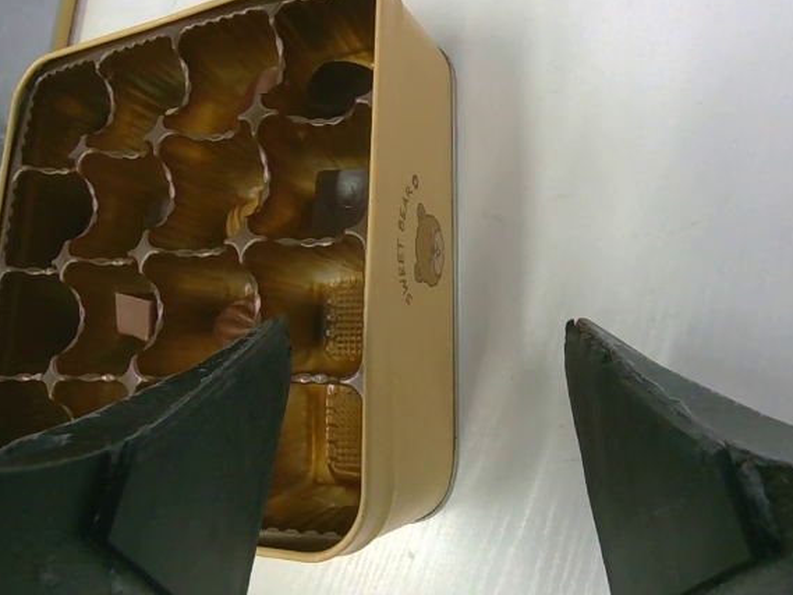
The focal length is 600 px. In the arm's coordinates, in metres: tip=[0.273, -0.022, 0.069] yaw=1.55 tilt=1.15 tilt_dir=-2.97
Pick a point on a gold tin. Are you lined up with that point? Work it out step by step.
Gold tin: at (413, 205)
Going straight down, the gripper lands at: (506, 350)
Offset right in the picture ~ -0.022 m
Offset up in the picture ~ 0.047 m
Picture right, in the arm's axes = (cos(yaw), sin(yaw)) = (cos(1.55), sin(1.55)) = (0.021, 1.000)
Picture up, in the arm's axes = (-sin(yaw), cos(yaw)) = (-1.000, 0.021)
Move = offset right * picture right + offset up * picture up = -0.022 * (0.021, 1.000) + 0.047 * (-1.000, 0.021) = (-0.047, -0.021) m
Goal = tip + move = (0.273, -0.022) + (-0.047, -0.021) = (0.226, -0.043) m
Length of the move = sqrt((-0.047)**2 + (-0.021)**2) = 0.051 m
Lined up (within 0.02 m)? 0.051 >= 0.02, so no
